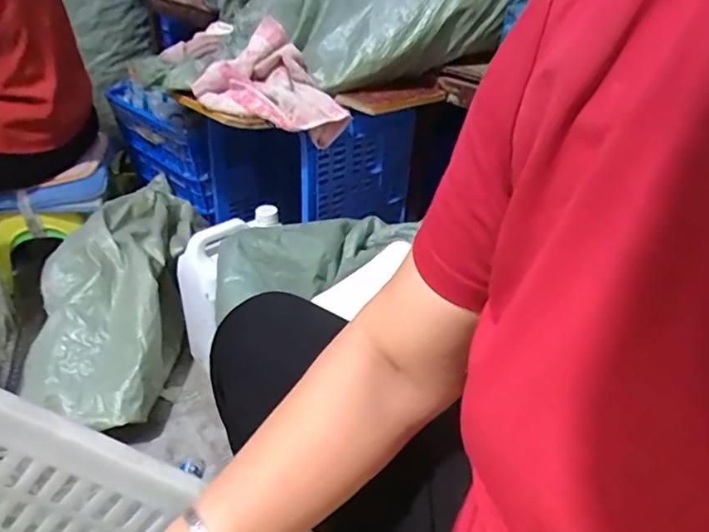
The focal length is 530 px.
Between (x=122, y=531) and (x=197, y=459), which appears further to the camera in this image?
(x=197, y=459)

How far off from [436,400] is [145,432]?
2.386 feet

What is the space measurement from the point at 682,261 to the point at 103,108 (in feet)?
7.804

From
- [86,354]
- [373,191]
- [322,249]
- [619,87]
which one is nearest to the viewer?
[619,87]

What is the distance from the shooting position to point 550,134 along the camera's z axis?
0.227 metres

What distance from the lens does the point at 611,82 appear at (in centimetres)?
21.6

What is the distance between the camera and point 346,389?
13.76 inches

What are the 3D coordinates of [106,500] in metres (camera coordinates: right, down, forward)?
(-0.173, 0.164, 0.358)

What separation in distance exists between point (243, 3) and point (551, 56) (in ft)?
3.112

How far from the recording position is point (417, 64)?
934mm

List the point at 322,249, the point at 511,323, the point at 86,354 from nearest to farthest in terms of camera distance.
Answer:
1. the point at 511,323
2. the point at 322,249
3. the point at 86,354

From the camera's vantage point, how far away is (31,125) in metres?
1.103

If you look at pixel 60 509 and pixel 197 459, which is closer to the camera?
pixel 60 509

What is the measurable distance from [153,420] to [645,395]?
91.2 centimetres

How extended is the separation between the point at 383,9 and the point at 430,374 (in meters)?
0.738

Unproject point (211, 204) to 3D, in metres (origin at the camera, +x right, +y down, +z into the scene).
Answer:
(-0.346, -0.149, 1.261)

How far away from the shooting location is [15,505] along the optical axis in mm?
349

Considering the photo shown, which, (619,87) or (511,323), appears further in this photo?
(511,323)

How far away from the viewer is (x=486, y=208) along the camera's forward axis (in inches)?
10.64

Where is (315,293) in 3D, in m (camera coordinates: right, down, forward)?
(-0.064, 0.044, 0.846)

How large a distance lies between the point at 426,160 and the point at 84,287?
29.16 inches

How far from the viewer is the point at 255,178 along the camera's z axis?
1.219 metres

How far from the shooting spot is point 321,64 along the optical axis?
899 mm
